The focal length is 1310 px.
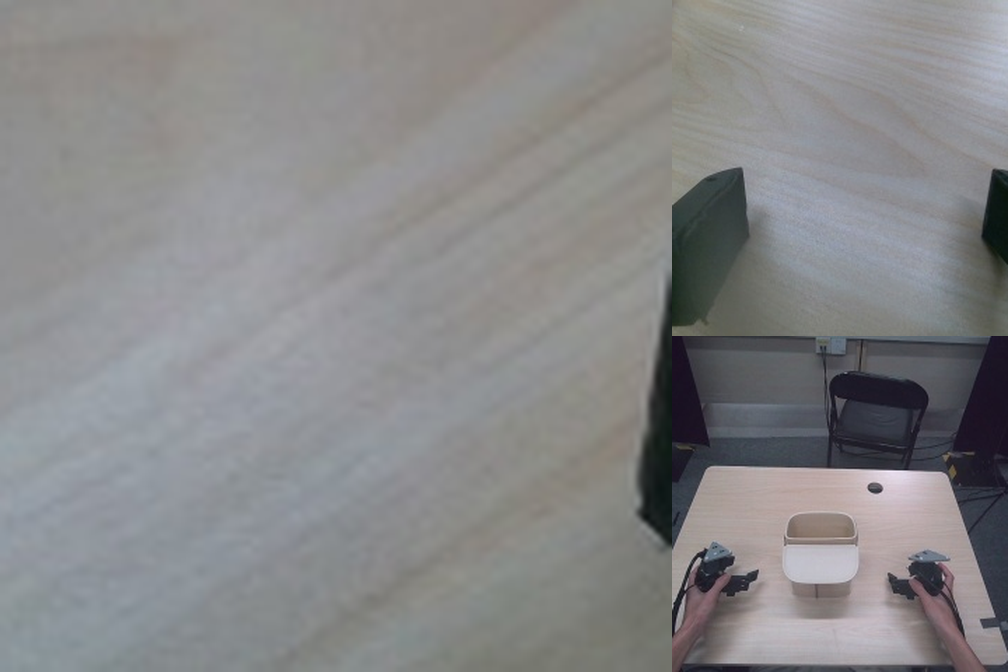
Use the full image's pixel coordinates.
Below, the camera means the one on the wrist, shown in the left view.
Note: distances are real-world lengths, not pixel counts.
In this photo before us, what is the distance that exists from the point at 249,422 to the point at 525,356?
30mm

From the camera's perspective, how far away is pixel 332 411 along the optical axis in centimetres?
13.1

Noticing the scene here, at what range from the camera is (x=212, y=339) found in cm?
13.1

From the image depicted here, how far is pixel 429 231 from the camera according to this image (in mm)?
144

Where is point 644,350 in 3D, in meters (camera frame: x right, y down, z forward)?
(0.030, 0.001, 0.145)

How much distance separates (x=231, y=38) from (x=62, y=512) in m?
0.061

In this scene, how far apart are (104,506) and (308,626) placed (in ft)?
0.069

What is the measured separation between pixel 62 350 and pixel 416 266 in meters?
0.039

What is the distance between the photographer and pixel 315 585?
0.403ft

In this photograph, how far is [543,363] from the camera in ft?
0.461

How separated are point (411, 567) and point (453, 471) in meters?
0.011

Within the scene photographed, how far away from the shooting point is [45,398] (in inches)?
4.86

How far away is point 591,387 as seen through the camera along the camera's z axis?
14.1 centimetres

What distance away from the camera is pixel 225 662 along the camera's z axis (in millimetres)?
117

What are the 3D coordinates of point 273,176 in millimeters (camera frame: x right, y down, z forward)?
(-7, -17, 142)

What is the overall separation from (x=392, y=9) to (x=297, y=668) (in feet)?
0.261

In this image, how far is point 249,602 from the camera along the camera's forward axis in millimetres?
120

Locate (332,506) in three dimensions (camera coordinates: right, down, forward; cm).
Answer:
(-0.1, 1.6, 12.7)
